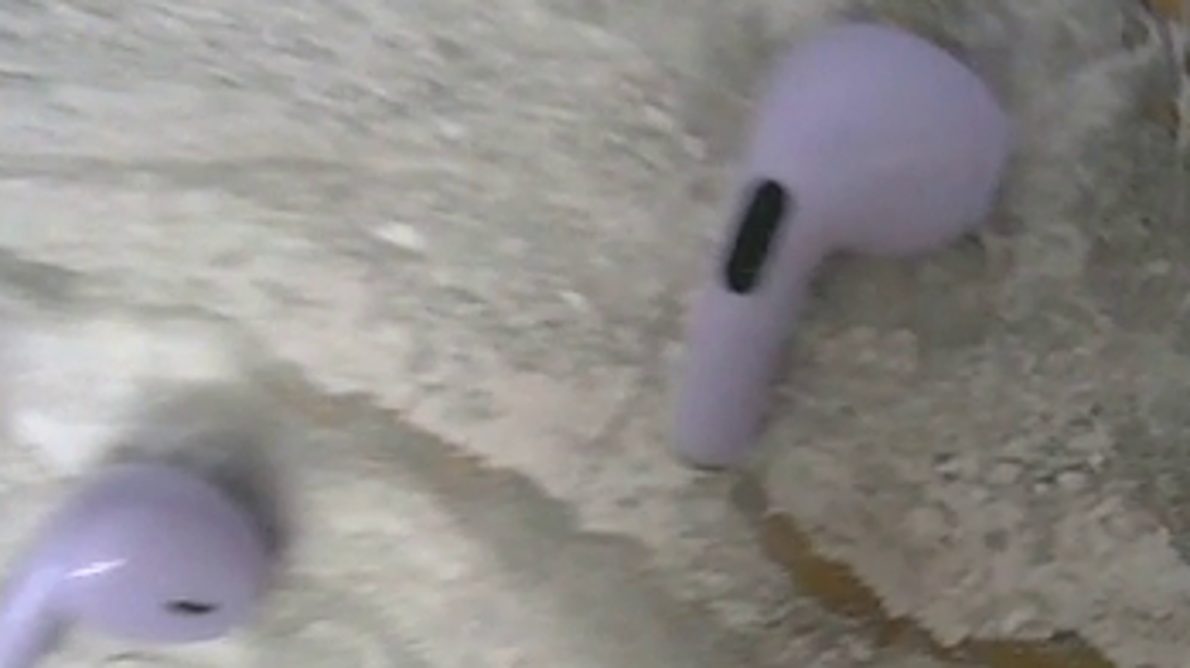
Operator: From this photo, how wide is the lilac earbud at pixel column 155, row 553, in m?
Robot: 0.013 metres.
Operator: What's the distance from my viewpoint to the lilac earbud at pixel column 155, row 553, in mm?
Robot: 107 millimetres.
